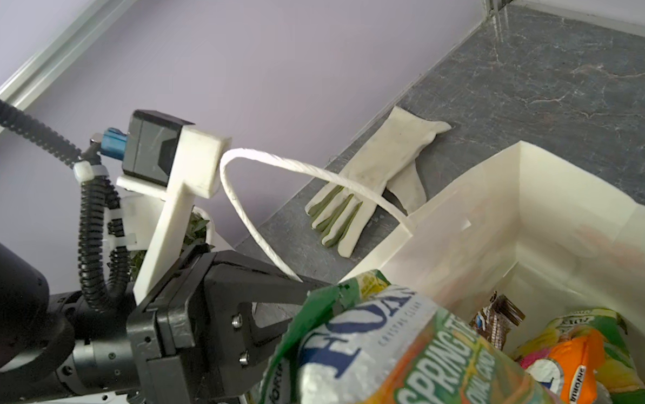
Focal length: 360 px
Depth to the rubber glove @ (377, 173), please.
0.602 metres.
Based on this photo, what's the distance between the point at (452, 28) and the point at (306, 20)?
0.306 metres.
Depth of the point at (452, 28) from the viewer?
0.721 metres.
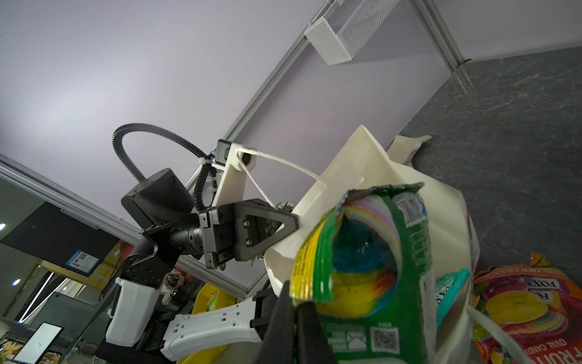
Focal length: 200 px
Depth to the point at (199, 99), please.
0.557 metres.
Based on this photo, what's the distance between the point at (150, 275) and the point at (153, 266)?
0.020 metres.
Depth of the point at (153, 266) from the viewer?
0.298 metres.
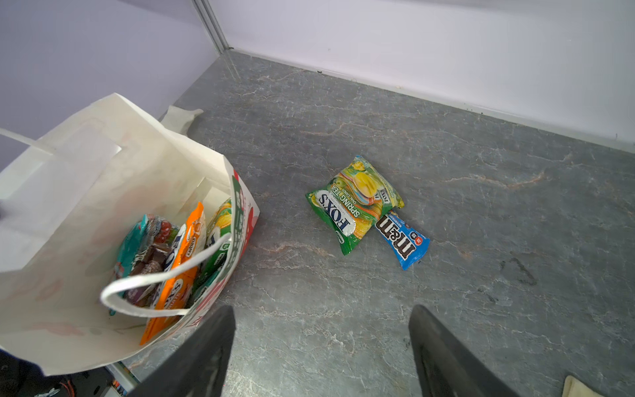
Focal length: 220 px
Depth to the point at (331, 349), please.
0.335 metres.
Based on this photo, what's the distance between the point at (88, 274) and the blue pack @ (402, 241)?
0.423 metres.
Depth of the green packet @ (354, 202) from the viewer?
0.388 metres.
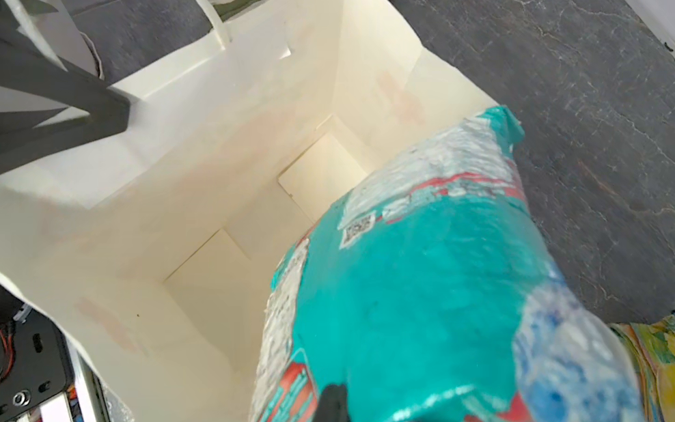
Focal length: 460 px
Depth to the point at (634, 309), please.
0.457 metres.
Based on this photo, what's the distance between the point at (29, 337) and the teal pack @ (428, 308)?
0.446 metres.
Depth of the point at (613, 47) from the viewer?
0.539 metres.
